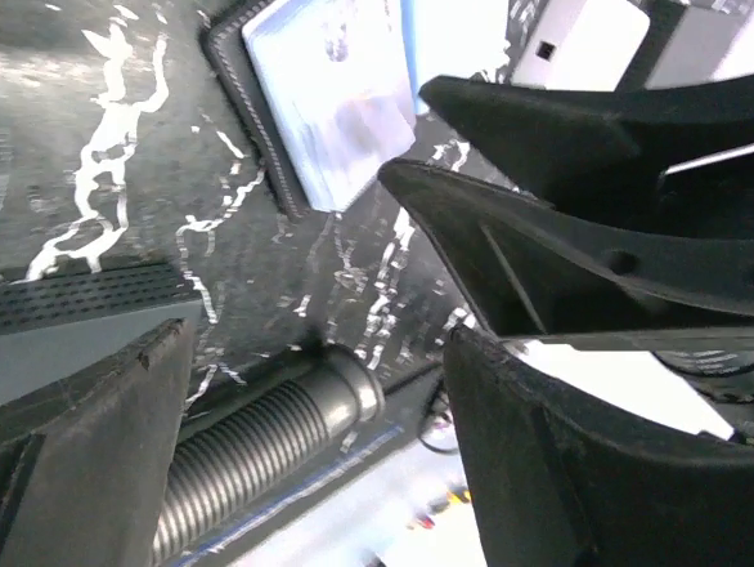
| the card holder at (225, 48) L/R of the fingertips | left |
| end effector approach distance the card holder at (225, 48) (cm) | 9.2 |
